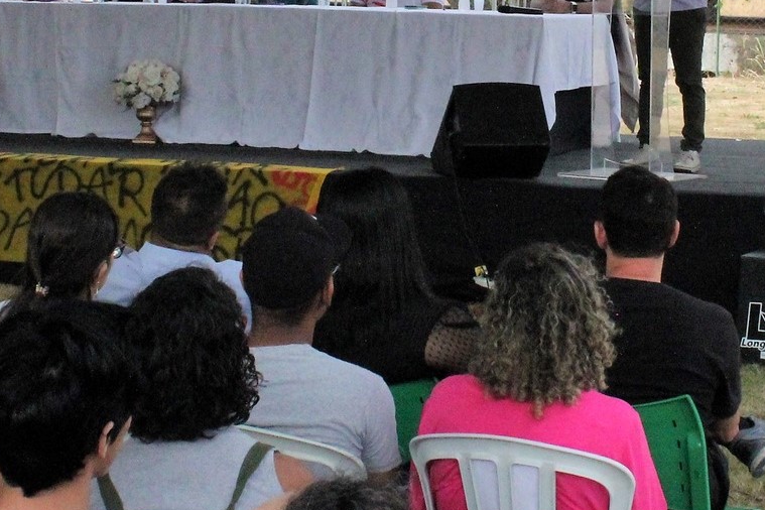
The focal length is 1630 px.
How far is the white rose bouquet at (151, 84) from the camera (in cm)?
854.7
